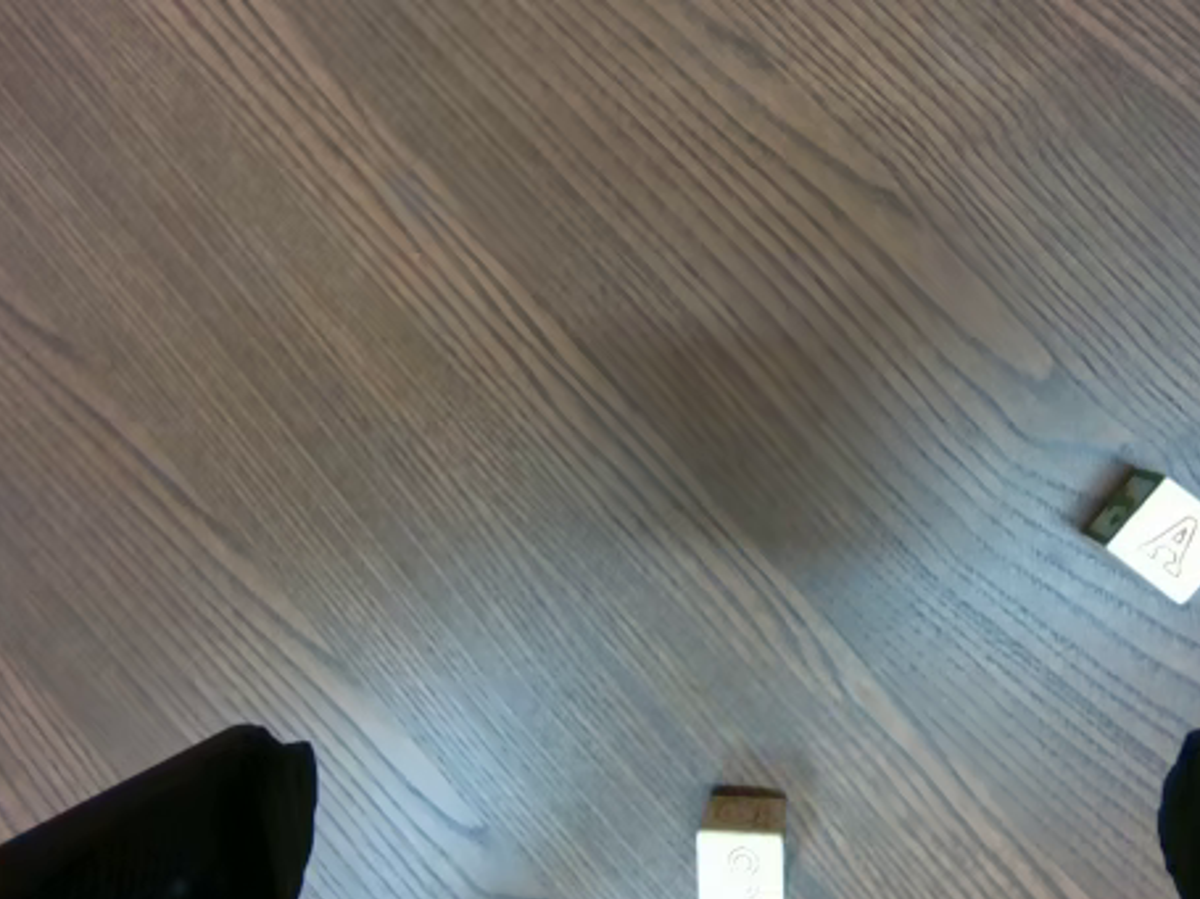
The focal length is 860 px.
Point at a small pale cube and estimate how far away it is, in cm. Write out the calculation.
Location: (739, 839)
Opposite edges: (697, 852), (784, 852)
Apparent size = 784 - 697 = 87 px
Actual size ~ 3.1 cm
Distance from the camera = focal length * actual size / apparent size = 860 * 3.1 / 87 = 30.6 cm
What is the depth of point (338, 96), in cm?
33.3
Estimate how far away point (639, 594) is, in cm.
33.2
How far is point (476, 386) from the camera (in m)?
0.334
